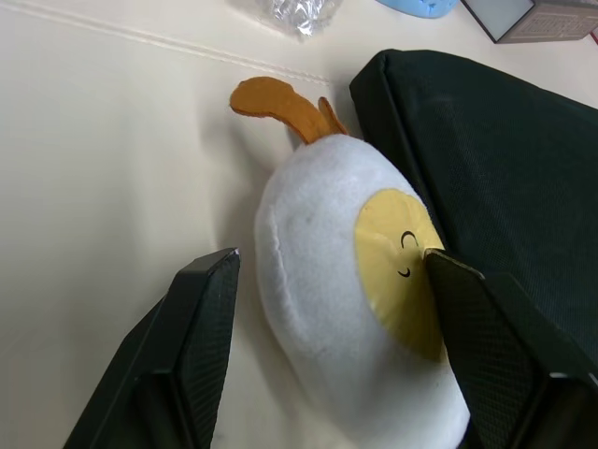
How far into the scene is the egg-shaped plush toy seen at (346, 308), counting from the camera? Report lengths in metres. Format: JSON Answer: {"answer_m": 0.09}
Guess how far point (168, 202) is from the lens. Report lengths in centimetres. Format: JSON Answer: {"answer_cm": 12}
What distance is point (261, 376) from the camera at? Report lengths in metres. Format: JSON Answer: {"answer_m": 0.10}
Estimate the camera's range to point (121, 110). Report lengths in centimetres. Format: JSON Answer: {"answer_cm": 13}
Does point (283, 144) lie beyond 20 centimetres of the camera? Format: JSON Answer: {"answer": false}
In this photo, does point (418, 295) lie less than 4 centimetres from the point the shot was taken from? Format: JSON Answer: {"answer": false}
